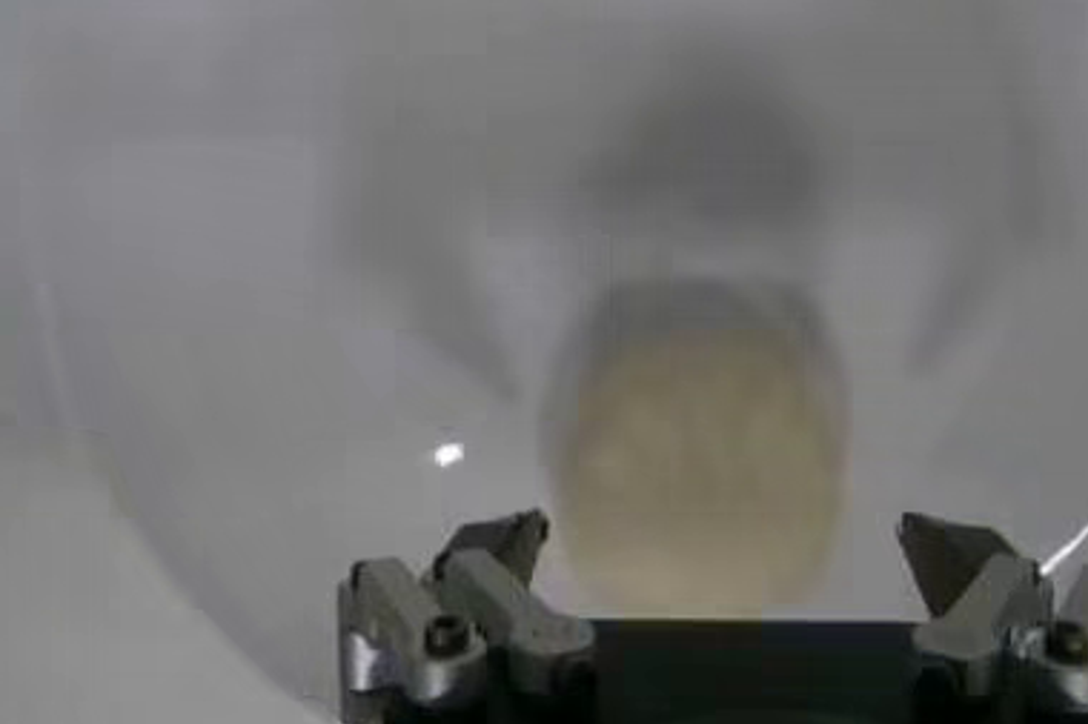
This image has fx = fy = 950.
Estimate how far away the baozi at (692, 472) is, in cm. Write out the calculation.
Actual span ≈ 8.1 cm
Endpoints: (562, 472), (843, 472)
Span in the image = 843 − 562 = 281 px
Distance = focal length × actual span / span in the image = 950 × 8.1 / 281 = 27.4 cm
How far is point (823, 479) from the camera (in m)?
0.27
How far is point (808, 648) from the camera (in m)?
0.16
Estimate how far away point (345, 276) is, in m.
0.25
